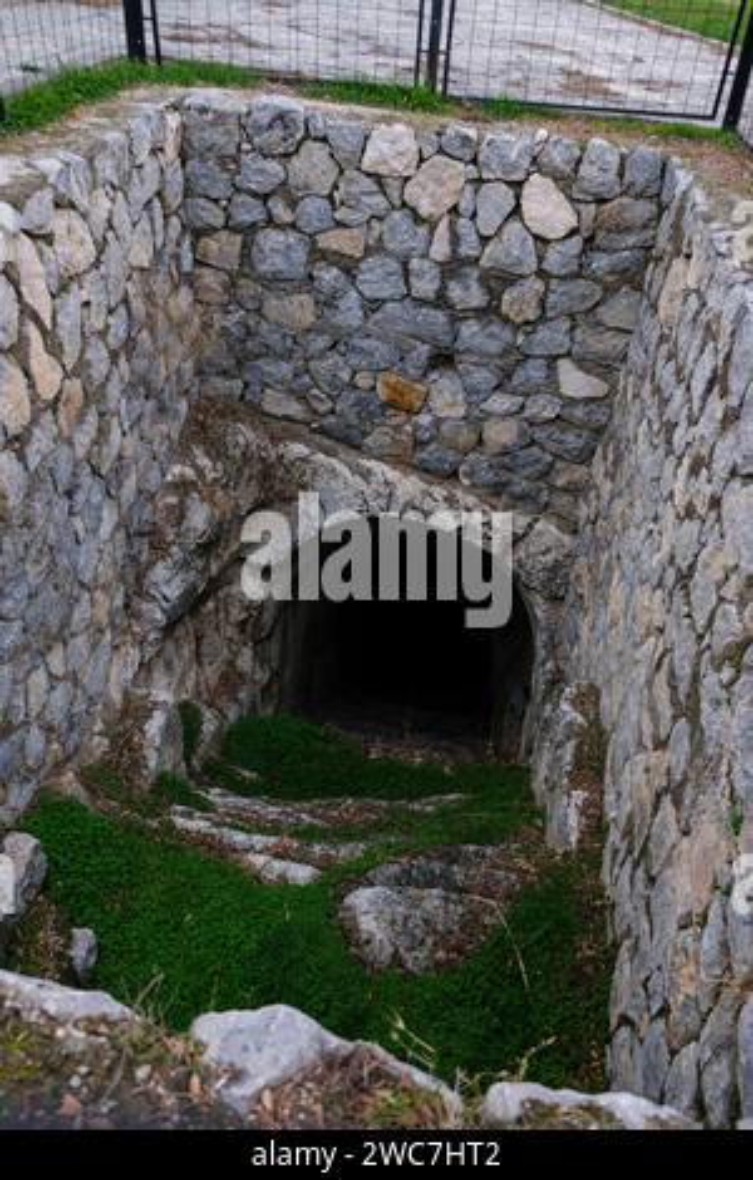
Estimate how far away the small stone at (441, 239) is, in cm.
566.8
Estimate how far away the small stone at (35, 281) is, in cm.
408.8
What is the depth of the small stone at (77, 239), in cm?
440.8
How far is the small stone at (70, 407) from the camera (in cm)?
450.6
